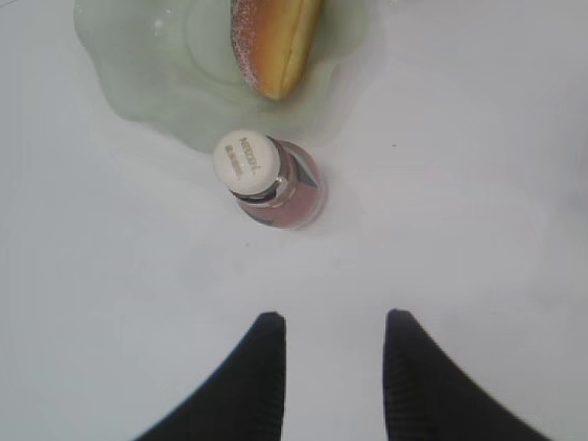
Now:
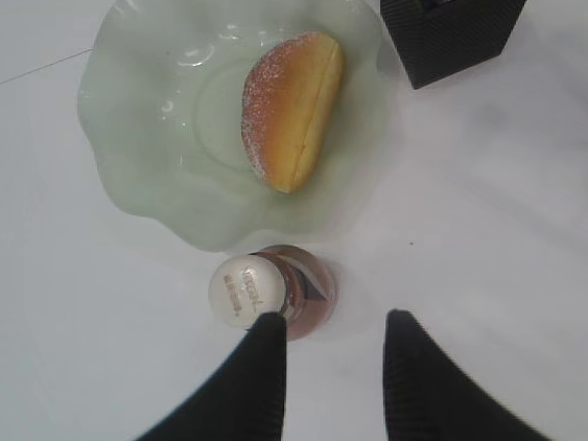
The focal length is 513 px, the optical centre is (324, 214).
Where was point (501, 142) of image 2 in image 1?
[477, 46]
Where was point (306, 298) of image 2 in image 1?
[299, 180]
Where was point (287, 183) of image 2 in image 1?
[277, 88]
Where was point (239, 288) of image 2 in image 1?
[240, 156]
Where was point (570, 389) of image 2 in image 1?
[537, 267]
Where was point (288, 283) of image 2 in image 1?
[282, 159]
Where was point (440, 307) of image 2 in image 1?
[421, 202]
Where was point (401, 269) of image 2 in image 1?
[385, 169]
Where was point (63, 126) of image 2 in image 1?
[58, 47]
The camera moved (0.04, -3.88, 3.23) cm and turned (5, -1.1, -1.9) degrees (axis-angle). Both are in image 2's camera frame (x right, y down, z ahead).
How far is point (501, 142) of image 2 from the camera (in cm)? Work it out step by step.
In image 1: (477, 46)
Lens distortion: small
Corrected for the turn = (477, 46) rotated by (-5, 1.1, 1.9) degrees = (489, 99)
Shift in y = 99 - 142 = -43 px
Pixels from centre = 99 - 214 = -115 px
Depth = (focal length · move down - pixels from centre · move ahead) / shift = (513 · (-3.88) - (-115) · 3.23) / (-43) = (-1990.44 - (-371.45)) / (-43) = -1618.99 / (-43) = 37.7 cm
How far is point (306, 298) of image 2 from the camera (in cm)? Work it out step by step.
In image 1: (299, 180)
Lens distortion: small
Corrected for the turn = (299, 180) rotated by (-5, 1.1, 1.9) degrees = (309, 224)
Shift in y = 224 - 298 = -74 px
Pixels from centre = 224 - 214 = 10 px
Depth = (focal length · move down - pixels from centre · move ahead) / shift = (513 · (-3.88) - 10 · 3.23) / (-74) = (-1990.44 - 32.3) / (-74) = -2022.74 / (-74) = 27.3 cm
